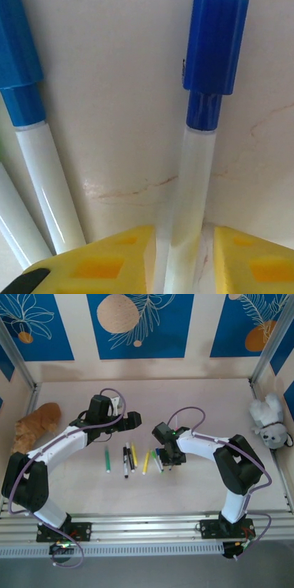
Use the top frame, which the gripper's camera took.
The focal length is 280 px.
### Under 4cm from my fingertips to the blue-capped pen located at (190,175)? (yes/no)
yes

